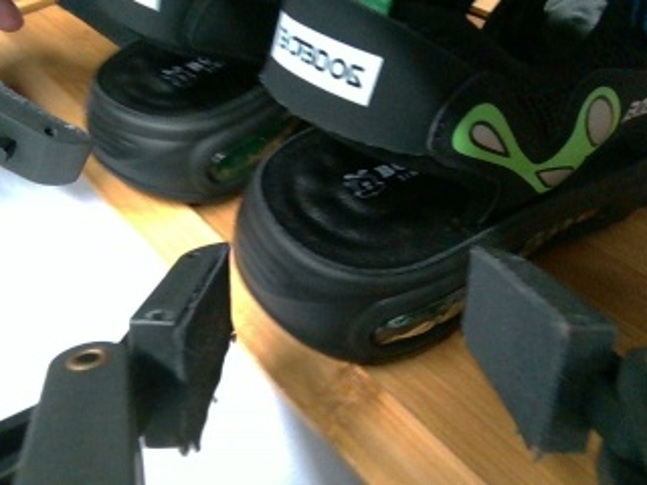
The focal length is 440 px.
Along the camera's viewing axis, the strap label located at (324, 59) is 8.5 centimetres out.
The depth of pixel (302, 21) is 8.5 centimetres.
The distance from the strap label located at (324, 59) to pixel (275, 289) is 5.7 centimetres.
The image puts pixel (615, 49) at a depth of 10.7 centimetres.
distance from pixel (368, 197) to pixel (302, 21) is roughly 4.8 centimetres
